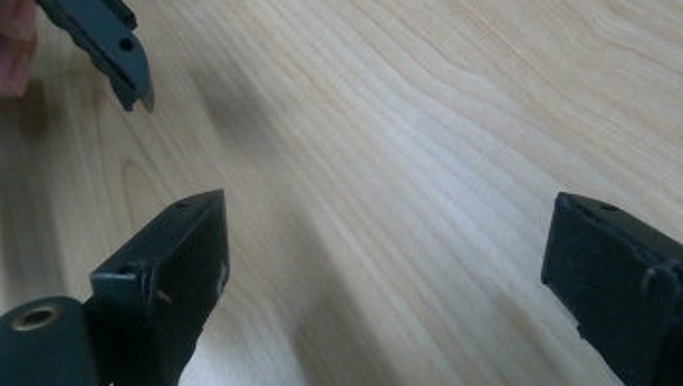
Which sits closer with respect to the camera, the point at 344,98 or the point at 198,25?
the point at 344,98

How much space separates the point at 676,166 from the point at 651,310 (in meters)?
0.091

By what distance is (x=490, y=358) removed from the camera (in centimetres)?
11.0

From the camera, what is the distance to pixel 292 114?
163 mm

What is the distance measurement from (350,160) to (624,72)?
10.6cm

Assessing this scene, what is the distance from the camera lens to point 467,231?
0.424 feet

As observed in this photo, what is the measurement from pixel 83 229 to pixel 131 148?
0.119 feet

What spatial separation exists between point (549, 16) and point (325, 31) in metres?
0.094

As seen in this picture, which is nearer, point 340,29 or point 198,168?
point 198,168

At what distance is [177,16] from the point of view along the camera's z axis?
0.207m

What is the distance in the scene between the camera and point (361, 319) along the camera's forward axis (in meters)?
0.120

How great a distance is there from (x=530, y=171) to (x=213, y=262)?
0.104m

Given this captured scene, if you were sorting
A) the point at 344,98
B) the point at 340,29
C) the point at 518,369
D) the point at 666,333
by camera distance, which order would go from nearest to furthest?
the point at 666,333, the point at 518,369, the point at 344,98, the point at 340,29

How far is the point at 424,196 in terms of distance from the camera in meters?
0.137

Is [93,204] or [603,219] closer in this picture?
[603,219]

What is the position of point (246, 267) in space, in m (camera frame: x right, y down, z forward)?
(-0.030, 0.024, 0.134)

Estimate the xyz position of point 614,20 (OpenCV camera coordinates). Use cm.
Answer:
(10.9, -6.9, 16.4)

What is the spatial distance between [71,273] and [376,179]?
0.358ft

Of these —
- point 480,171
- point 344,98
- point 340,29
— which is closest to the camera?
point 480,171

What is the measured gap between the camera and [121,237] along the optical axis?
0.481 ft

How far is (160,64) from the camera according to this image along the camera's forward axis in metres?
0.190

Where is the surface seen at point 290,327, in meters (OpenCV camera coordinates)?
(-0.015, 0.039, 0.122)

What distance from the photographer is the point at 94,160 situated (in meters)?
0.167
